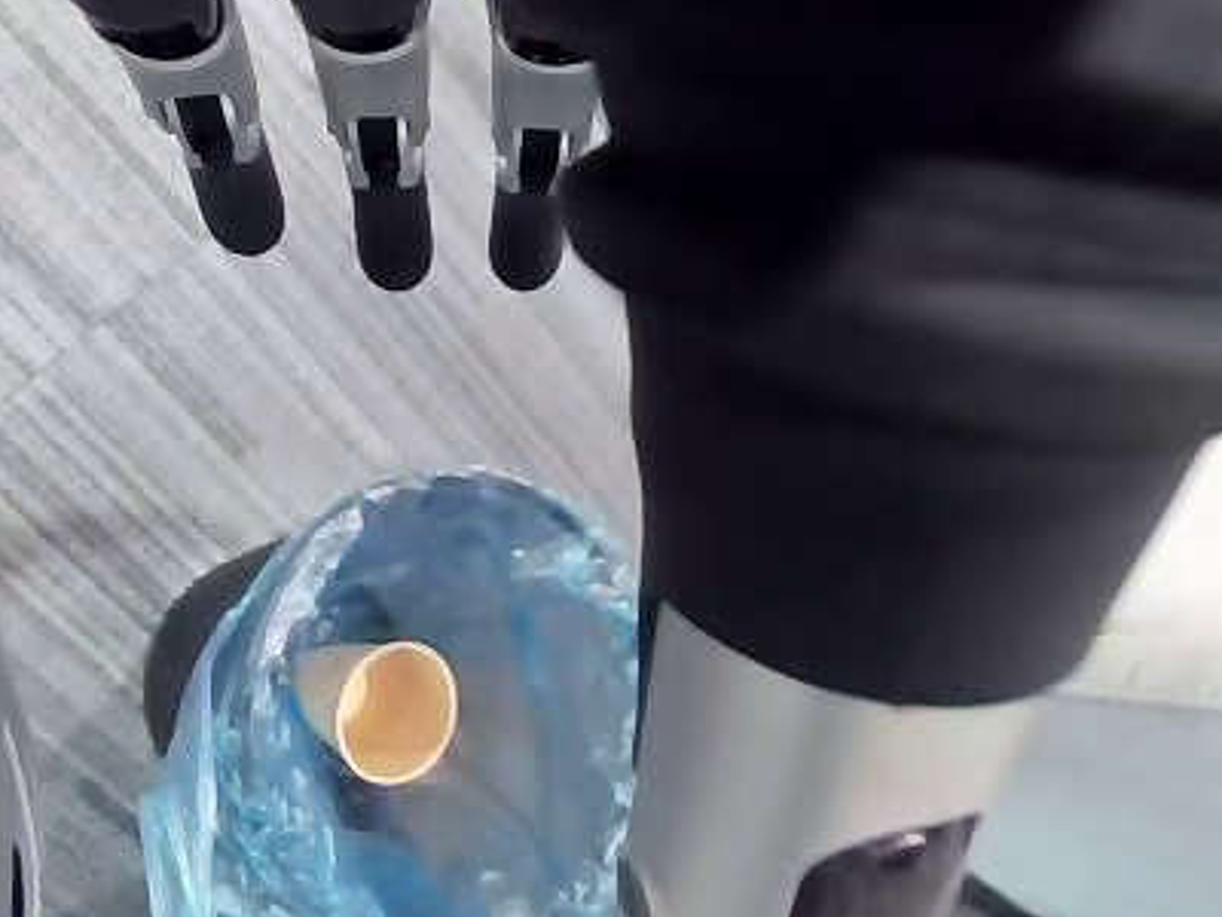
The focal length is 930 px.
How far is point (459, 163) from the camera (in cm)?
73.5
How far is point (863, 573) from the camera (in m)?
0.062
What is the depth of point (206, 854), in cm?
30.0
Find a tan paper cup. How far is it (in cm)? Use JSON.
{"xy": [383, 704], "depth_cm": 54.4}
